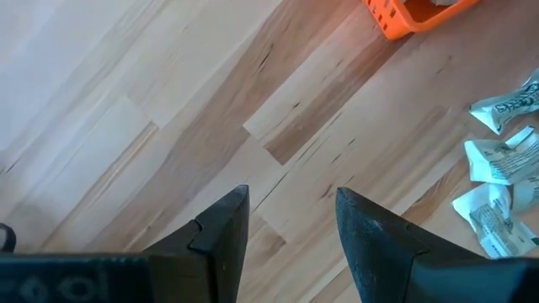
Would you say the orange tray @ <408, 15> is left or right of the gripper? Right, as far as I can tell.
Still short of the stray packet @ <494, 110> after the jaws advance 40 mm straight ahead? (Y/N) Y
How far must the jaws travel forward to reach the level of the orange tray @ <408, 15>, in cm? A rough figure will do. 6 cm from the fingertips.
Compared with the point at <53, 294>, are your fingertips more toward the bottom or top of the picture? The fingertips are nearer the top of the picture than the point at <53, 294>.
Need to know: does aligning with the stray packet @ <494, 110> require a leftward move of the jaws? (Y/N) N
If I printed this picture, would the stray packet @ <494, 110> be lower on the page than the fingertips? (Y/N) N.
